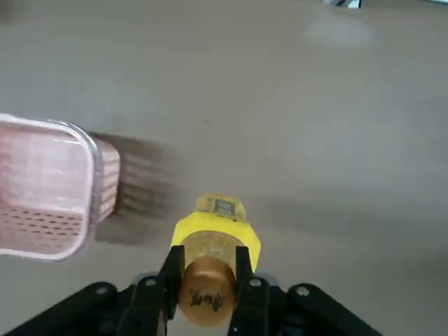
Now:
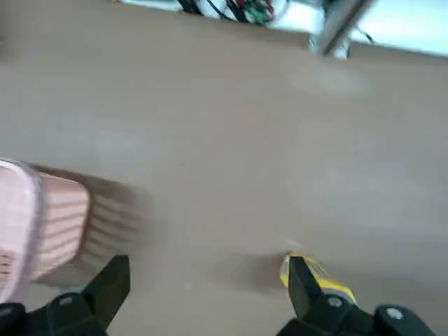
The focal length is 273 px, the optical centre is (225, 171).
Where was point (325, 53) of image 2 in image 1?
[338, 4]
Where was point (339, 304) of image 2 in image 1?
on the gripper
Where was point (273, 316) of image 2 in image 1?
[293, 250]
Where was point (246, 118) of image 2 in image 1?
[263, 73]
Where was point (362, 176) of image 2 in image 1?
[371, 124]
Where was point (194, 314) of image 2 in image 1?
hidden
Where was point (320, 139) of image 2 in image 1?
[333, 91]
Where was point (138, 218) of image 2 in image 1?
[167, 173]
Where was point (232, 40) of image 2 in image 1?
out of view
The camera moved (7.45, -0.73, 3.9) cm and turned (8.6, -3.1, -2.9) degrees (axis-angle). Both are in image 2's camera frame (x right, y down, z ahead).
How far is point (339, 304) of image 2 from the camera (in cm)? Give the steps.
In image 1: it moves with the camera, so can't triangulate
Estimated depth ≈ 9.4 cm
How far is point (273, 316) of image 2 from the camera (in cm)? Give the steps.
In image 1: (293, 250)
Lens distortion: small
Corrected for the turn = (293, 250) rotated by (-8.6, 3.1, 2.9) degrees = (308, 303)
Disparity in x = 308 - 273 = 35 px
Pixels from centre = 308 - 225 = 83 px
Depth = (focal length × move right - pixels from centre × move ahead) / disparity = (273 × 7.45 - 83 × 3.9) / 35 = (2033.85 - 323.7) / 35 = 1710.15 / 35 = 48.9 cm
